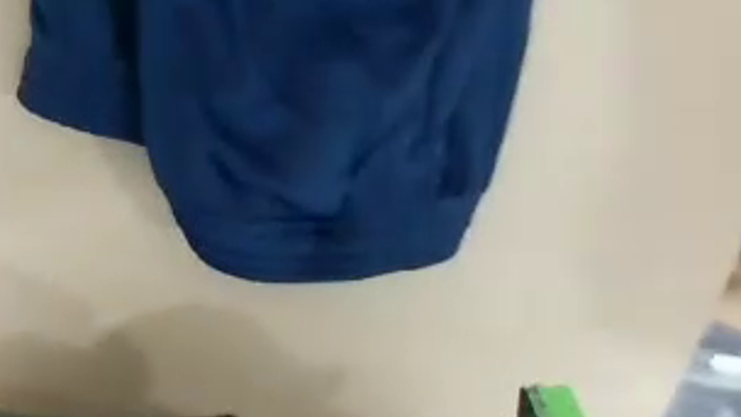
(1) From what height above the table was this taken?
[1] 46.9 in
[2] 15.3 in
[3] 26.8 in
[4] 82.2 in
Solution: 2
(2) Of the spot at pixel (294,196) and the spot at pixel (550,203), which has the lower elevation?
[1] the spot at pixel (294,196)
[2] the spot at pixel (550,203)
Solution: 2
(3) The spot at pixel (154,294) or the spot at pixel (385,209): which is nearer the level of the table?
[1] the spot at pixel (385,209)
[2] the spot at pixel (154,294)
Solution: 2
